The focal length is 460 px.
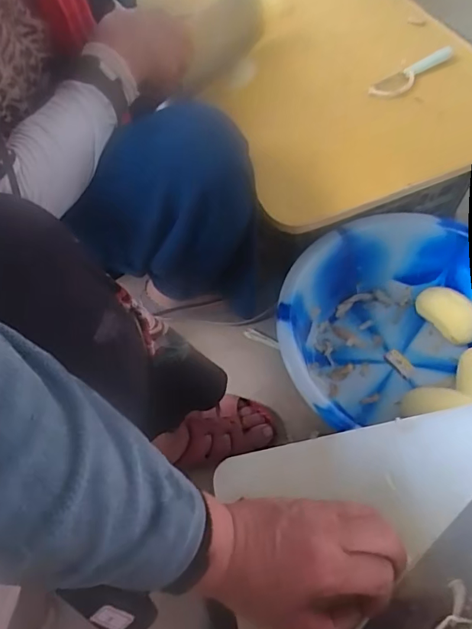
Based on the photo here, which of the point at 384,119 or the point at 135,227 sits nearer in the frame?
the point at 135,227

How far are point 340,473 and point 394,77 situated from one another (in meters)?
0.537

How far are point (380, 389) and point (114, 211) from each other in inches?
18.46

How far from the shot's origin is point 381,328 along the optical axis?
74.5 centimetres

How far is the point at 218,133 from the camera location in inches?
14.09

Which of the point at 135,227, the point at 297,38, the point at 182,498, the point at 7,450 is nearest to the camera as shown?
the point at 7,450

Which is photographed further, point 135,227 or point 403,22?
point 403,22

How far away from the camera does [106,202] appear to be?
0.426 metres

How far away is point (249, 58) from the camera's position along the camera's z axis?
2.146 feet

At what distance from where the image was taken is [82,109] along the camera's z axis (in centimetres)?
40.0

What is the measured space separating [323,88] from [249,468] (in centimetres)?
51.7

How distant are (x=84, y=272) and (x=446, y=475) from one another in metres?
0.308

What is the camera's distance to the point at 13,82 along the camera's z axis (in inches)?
15.76

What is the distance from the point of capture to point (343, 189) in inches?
23.36

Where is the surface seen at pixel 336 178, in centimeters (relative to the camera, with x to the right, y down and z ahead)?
(13.2, -17.8, 59.7)

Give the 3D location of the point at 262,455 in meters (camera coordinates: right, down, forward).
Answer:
(0.022, 0.117, 0.381)

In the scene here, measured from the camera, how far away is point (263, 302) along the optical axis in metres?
0.740

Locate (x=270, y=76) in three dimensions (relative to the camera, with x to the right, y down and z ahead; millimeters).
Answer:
(47, -328, 629)

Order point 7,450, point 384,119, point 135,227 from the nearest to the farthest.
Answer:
point 7,450 < point 135,227 < point 384,119

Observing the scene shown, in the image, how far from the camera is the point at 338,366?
71.4 cm

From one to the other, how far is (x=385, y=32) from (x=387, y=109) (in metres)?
0.204

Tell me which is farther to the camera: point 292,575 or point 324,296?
point 324,296

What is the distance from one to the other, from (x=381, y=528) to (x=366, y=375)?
1.358 ft
